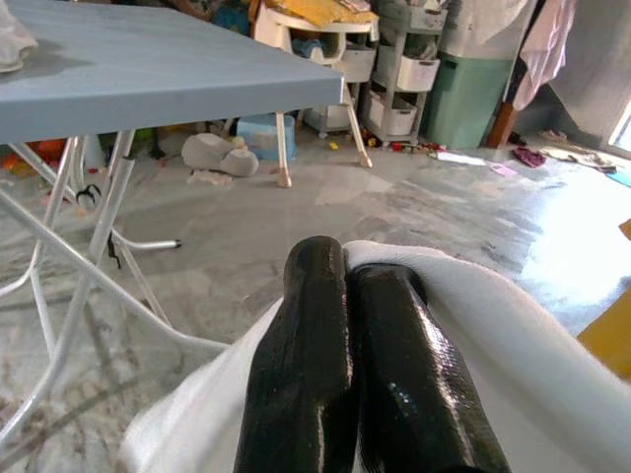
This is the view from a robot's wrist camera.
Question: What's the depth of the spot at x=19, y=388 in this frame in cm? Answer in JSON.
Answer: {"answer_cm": 89.9}

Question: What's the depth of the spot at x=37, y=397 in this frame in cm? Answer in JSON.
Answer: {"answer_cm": 79.3}

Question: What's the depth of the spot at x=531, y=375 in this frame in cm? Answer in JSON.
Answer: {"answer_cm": 7.1}

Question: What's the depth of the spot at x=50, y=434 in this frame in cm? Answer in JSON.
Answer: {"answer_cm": 82.2}

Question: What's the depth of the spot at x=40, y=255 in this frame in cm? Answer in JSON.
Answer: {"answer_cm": 101.6}

